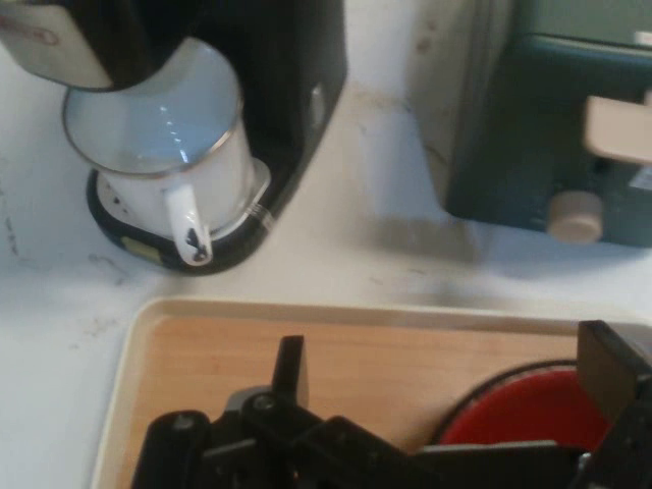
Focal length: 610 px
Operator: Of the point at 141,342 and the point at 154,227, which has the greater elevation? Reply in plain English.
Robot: The one that's higher is the point at 154,227.
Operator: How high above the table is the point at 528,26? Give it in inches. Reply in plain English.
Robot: Measured up from the table, the point at 528,26 is at 6.1 in.
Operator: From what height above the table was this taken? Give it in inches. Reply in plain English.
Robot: The camera is 13.5 in above the table.
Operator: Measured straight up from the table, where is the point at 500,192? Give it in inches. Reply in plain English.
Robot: The point at 500,192 is 1.7 in above the table.
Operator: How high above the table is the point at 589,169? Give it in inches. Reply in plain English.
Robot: The point at 589,169 is 3.2 in above the table.
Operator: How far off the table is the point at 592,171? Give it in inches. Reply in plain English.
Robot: Relative to the table, the height of the point at 592,171 is 3.1 in.
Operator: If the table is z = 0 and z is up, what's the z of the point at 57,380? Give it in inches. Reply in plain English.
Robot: The point at 57,380 is 0.0 in above the table.
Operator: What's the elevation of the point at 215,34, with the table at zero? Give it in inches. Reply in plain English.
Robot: The point at 215,34 is 4.3 in above the table.
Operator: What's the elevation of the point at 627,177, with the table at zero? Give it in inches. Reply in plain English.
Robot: The point at 627,177 is 3.1 in above the table.
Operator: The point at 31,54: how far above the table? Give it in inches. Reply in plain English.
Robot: Relative to the table, the height of the point at 31,54 is 6.5 in.
